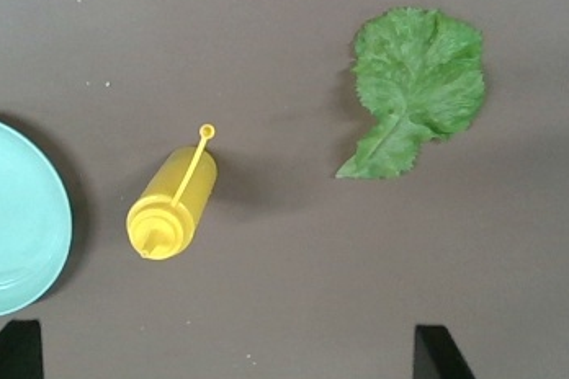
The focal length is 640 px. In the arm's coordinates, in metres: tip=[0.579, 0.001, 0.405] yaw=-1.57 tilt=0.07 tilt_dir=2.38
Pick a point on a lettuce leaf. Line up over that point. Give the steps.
Lettuce leaf: at (419, 57)
Going straight down, the gripper lands at: (281, 99)
Error right in the image ≈ 0.120 m
Error up in the image ≈ 0.037 m
Image right, in the arm's axes = (cos(yaw), sin(yaw)) = (cos(-1.57), sin(-1.57)) = (0.001, -1.000)
Image up, in the arm's axes = (-sin(yaw), cos(yaw)) = (1.000, 0.001)
Move = error right * image right + error up * image up = 0.120 * (0.001, -1.000) + 0.037 * (1.000, 0.001) = (0.037, -0.120) m
Goal = tip + move = (0.579, 0.001) + (0.037, -0.120) = (0.616, -0.119) m
Distance to move = sqrt(0.037^2 + (-0.120)^2) = 0.126 m
Lined up before moving (within 0.02 m)? 0.126 >= 0.02, so no
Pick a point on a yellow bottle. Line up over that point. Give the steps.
Yellow bottle: at (164, 216)
Going straight down, the gripper lands at: (281, 99)
Error right in the image ≈ -0.075 m
Error up in the image ≈ -0.057 m
Image right, in the arm's axes = (cos(yaw), sin(yaw)) = (cos(-1.57), sin(-1.57)) = (0.001, -1.000)
Image up, in the arm's axes = (-sin(yaw), cos(yaw)) = (1.000, 0.001)
Move = error right * image right + error up * image up = -0.075 * (0.001, -1.000) + (-0.057) * (1.000, 0.001) = (-0.057, 0.075) m
Goal = tip + move = (0.579, 0.001) + (-0.057, 0.075) = (0.522, 0.076) m
Distance to move = sqrt((-0.057)^2 + 0.075^2) = 0.094 m
Lined up before moving (within 0.02 m)? 0.094 >= 0.02, so no
